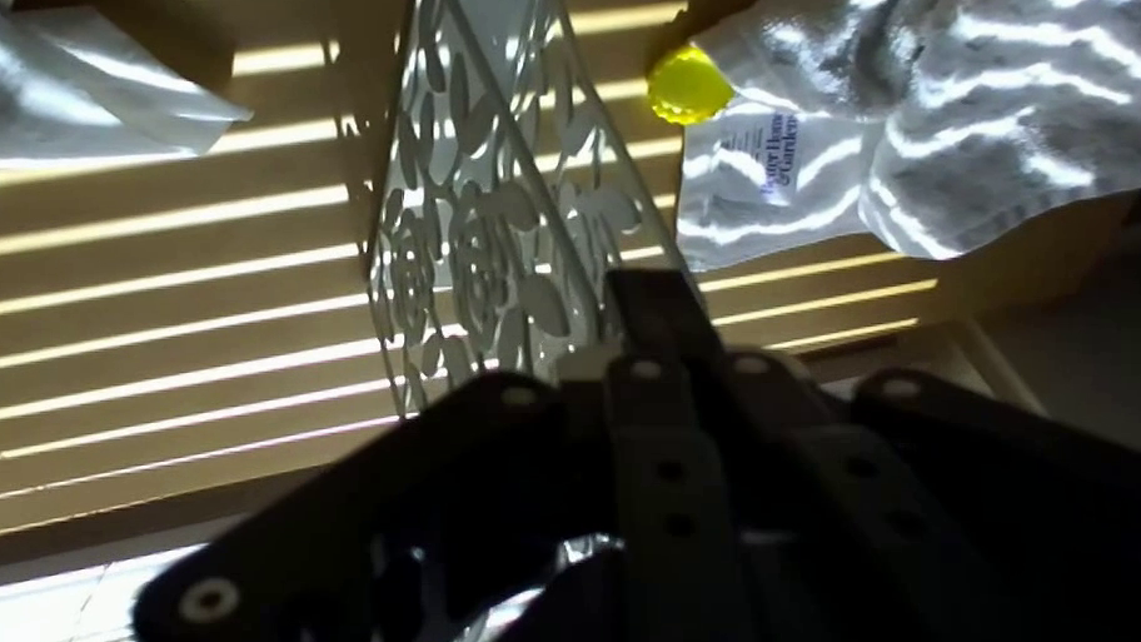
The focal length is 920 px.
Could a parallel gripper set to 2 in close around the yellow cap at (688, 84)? yes
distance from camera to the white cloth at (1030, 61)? Its depth is about 32.7 cm.
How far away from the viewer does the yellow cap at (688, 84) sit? Looks like 33.6 cm.
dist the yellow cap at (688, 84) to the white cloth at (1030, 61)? Around 12.0 cm, point to point.
